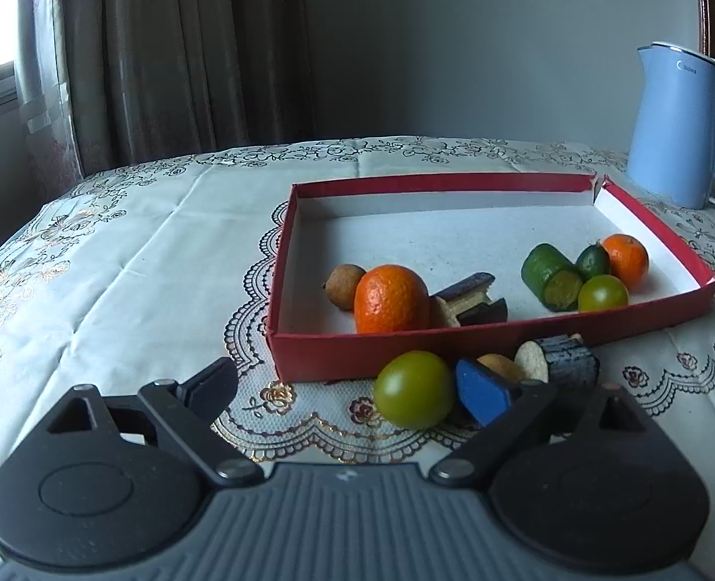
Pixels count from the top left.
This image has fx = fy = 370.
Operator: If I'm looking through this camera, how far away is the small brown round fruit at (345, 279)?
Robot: About 21.3 cm.
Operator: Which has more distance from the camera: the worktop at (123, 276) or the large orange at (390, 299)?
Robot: Farther: the worktop
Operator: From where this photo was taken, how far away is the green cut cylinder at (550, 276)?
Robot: About 20.4 cm.
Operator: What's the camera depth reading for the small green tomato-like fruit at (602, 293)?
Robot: That's 17.9 cm.
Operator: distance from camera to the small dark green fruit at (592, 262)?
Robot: About 20.5 cm from the camera.
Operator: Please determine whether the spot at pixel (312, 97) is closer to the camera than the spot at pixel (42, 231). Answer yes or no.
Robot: No.
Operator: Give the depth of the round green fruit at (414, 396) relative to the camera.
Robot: Looks like 14.3 cm.
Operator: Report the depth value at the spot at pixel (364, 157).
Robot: I'd estimate 45.6 cm.
